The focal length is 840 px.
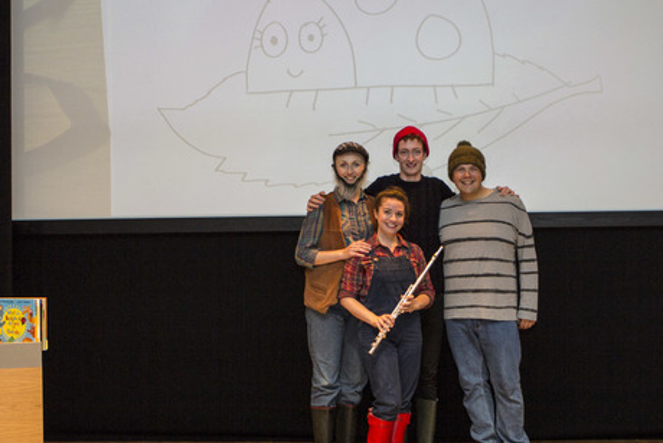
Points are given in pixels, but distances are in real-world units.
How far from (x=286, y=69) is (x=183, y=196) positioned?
0.79 m

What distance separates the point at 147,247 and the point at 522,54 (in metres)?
2.03

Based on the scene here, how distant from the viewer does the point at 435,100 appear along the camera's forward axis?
12.9ft

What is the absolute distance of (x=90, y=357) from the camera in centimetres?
418

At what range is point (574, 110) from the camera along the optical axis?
3903mm

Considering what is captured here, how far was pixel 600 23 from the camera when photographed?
3906mm

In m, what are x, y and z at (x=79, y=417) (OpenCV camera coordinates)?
(-1.25, 0.97, 4.19)

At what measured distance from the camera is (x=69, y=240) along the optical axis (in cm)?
420

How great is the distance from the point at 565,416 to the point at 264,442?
1444 millimetres

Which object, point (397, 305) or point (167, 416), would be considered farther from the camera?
point (167, 416)

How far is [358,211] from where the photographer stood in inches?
136

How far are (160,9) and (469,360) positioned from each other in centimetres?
222

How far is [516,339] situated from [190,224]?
163 centimetres

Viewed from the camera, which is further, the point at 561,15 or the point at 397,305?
the point at 561,15

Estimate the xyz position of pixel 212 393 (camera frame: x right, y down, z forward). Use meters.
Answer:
(-0.58, 0.84, 4.12)

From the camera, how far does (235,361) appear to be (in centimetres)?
411

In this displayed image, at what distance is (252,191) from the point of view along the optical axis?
13.2 ft

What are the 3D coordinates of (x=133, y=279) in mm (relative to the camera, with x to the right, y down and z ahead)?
(-977, 284, 4159)

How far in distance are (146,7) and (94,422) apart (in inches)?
80.8

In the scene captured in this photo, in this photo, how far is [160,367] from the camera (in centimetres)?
414
